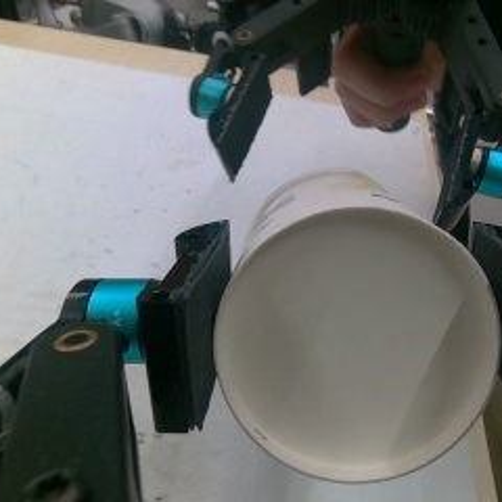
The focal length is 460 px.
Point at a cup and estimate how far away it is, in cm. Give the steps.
Location: (356, 329)
Edges: (240, 258), (471, 424)
Span in pixels = √((471 − 240)² + (424 − 258)²) = 284 px
Actual span ≈ 5.5 cm
Depth = focal length × actual span ÷ span in pixels = 460 × 5.5 ÷ 284 = 8.9 cm
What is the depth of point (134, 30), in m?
1.725
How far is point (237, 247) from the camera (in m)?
0.312
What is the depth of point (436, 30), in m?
0.177
